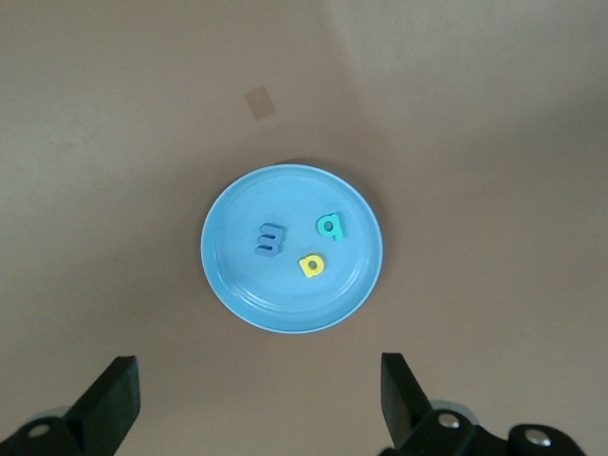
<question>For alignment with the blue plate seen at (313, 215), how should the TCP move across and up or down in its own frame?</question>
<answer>It's 3.8 centimeters right and 2.7 centimeters up.</answer>
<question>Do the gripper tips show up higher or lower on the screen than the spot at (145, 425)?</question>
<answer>The gripper tips are higher in the photo.</answer>
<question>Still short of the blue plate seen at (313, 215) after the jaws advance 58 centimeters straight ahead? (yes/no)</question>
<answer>No</answer>
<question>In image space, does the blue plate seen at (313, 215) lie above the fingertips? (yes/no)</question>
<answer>Yes.</answer>
